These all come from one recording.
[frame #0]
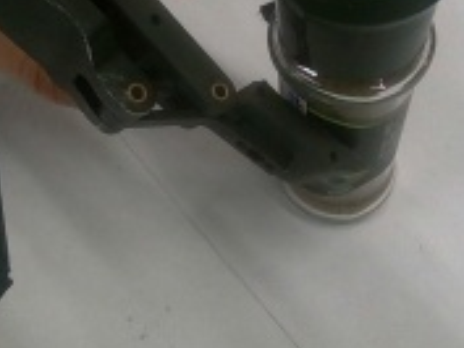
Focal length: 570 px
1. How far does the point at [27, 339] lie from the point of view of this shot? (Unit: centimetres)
19.2
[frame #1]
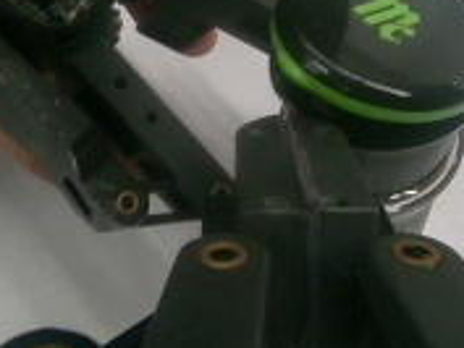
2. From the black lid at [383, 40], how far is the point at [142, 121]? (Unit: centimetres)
5.2
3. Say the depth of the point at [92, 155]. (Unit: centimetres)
11.4
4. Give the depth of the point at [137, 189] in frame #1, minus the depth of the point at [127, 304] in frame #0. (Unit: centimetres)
-7.6
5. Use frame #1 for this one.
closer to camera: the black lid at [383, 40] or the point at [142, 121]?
black lid at [383, 40]
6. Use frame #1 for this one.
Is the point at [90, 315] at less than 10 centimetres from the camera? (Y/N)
N
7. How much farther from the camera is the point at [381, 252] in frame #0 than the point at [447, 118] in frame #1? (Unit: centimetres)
10.0
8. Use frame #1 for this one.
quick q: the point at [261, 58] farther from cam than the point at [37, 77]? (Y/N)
Y
